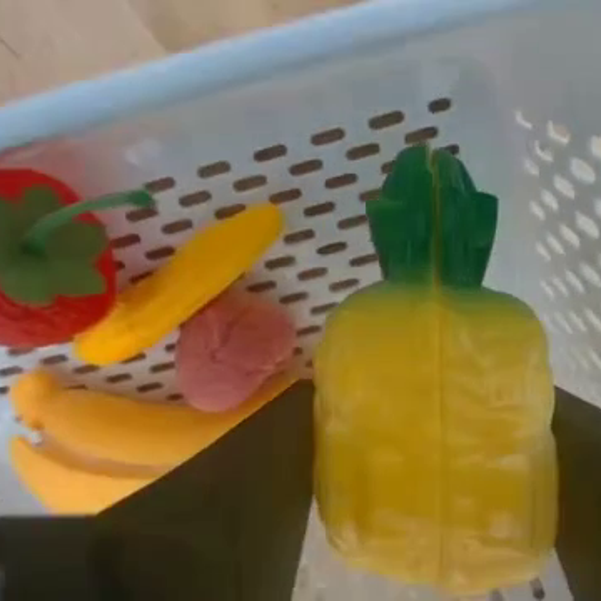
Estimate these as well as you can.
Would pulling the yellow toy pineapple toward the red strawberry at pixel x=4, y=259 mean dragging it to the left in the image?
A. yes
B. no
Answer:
A.
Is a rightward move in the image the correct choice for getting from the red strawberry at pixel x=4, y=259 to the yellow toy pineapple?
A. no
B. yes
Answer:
B.
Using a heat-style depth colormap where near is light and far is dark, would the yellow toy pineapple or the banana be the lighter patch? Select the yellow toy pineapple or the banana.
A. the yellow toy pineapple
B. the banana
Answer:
A.
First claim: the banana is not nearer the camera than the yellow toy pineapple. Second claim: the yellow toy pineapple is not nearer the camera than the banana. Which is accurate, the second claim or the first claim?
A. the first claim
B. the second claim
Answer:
A.
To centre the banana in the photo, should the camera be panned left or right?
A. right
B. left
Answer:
B.
